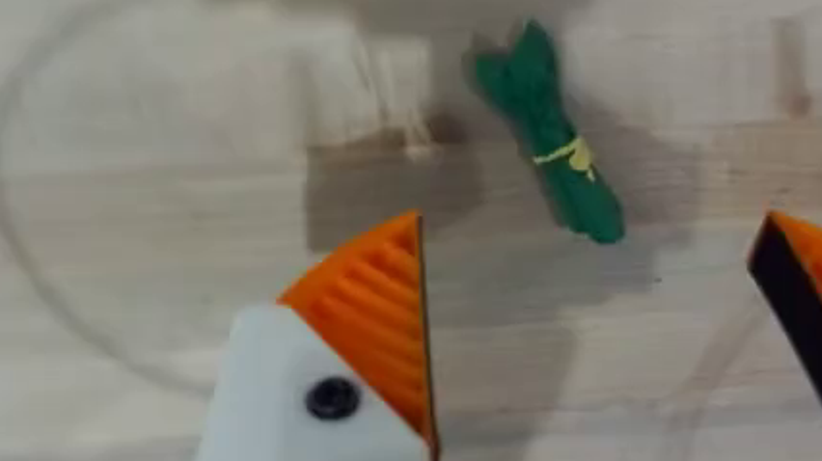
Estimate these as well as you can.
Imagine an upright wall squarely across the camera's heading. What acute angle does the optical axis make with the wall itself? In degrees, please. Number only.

6

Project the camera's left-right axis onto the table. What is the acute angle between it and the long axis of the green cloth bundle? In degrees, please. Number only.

58

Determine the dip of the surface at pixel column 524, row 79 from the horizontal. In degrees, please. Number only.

7

